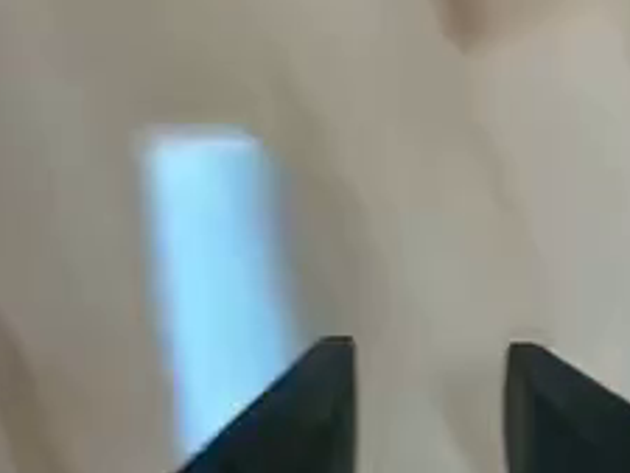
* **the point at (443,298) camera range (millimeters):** 227
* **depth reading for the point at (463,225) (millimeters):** 228
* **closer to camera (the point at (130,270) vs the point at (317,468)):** point at (317,468)
